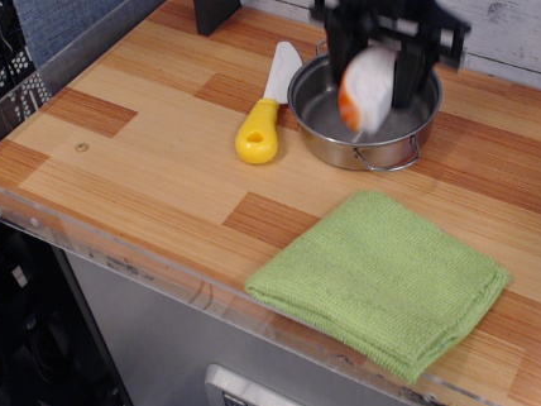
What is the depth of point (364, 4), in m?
0.442
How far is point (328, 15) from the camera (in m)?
0.459
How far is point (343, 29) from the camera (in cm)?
45.8
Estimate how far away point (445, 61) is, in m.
0.446
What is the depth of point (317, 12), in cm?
47.2
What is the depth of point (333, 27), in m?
0.461
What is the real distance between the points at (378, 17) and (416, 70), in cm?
3.8
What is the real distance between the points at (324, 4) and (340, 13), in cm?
1.8
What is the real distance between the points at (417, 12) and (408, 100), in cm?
5.6
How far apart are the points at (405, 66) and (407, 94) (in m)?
0.020
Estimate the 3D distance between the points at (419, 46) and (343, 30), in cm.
4.8
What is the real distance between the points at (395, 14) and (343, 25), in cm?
3.6
